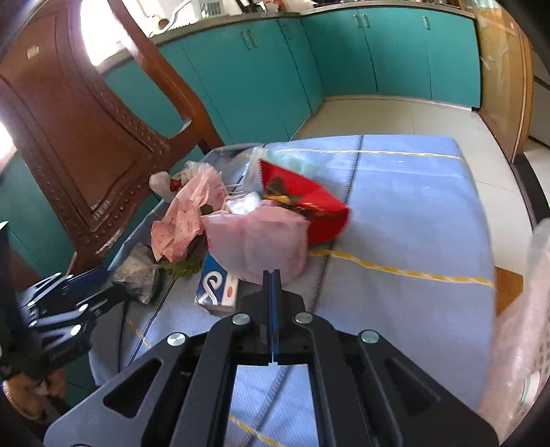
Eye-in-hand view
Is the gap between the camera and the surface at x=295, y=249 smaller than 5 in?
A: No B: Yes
A
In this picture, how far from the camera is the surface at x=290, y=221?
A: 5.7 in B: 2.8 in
A
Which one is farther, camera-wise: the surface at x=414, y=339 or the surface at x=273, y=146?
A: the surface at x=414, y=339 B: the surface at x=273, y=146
B
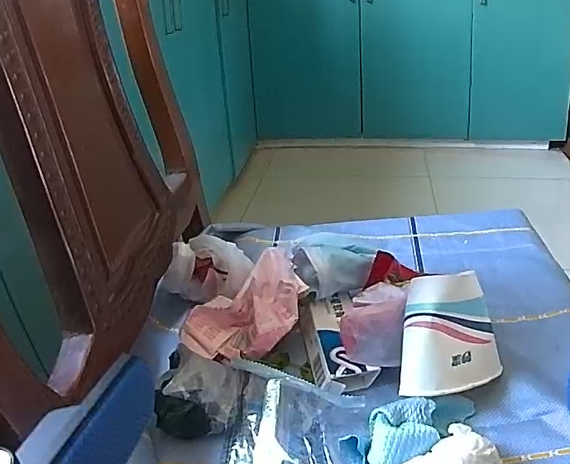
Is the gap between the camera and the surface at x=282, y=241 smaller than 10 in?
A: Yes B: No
B
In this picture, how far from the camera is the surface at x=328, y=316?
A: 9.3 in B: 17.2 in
B
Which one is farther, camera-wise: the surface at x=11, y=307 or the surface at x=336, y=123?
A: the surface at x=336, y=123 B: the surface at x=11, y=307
A
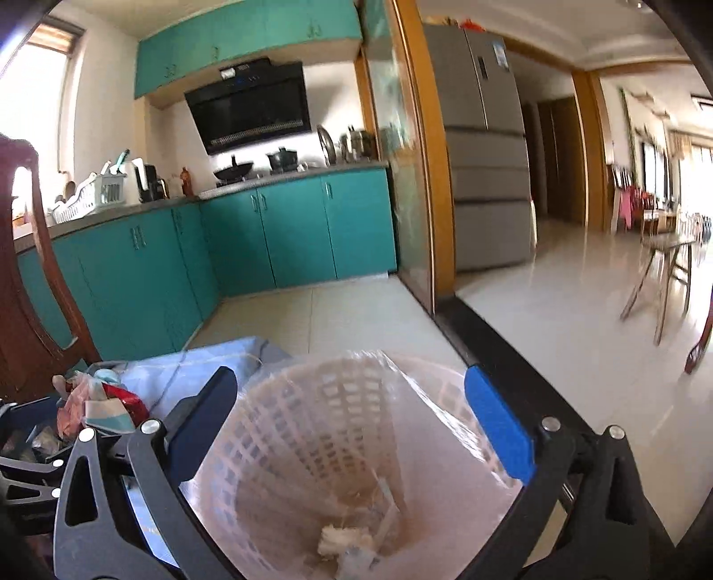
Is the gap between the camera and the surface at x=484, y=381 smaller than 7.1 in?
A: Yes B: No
A
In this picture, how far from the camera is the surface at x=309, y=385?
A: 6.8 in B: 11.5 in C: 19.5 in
B
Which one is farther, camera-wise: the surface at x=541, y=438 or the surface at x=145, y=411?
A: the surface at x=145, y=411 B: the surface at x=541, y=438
A
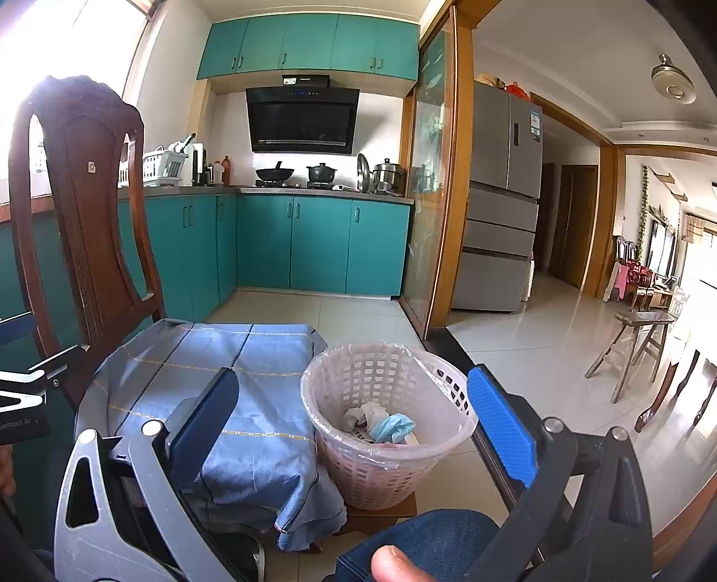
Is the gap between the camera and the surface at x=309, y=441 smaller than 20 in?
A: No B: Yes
B
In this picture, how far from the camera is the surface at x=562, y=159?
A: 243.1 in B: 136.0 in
B
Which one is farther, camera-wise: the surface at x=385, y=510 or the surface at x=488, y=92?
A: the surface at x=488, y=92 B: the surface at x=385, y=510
A
